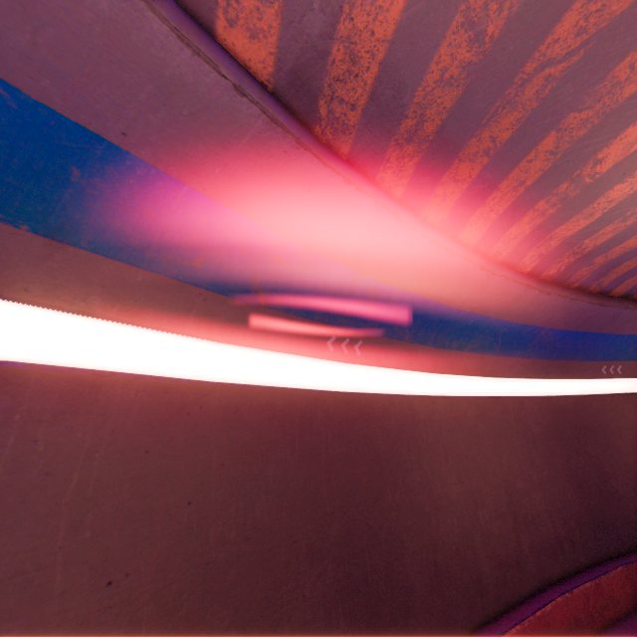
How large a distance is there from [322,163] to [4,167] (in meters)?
4.37

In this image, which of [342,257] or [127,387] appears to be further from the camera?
[342,257]

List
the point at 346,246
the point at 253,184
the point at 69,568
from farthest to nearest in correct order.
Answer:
the point at 346,246 → the point at 253,184 → the point at 69,568

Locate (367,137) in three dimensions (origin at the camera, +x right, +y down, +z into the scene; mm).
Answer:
(928, -3403, 6000)

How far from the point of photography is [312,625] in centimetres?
605

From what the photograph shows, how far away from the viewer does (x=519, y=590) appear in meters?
10.1

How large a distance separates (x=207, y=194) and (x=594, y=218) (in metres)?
10.8

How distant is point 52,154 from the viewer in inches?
159

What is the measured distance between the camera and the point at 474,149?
671cm

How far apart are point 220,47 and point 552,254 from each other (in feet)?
37.4

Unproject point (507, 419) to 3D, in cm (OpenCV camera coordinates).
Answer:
(768, 412, 1298)

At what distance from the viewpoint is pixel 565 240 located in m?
10.2

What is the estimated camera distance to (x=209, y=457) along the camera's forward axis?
18.8ft

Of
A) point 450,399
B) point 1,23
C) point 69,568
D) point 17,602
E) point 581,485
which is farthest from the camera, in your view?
point 581,485

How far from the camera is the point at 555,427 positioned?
14195 millimetres

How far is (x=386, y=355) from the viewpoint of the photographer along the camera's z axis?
382 inches

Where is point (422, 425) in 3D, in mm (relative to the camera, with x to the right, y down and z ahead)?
(3373, 3470, 10328)

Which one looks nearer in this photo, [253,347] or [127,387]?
[127,387]

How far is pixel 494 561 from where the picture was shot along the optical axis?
393 inches

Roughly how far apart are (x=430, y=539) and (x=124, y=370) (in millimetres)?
8980

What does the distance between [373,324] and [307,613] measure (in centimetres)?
655

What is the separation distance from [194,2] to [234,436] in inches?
260
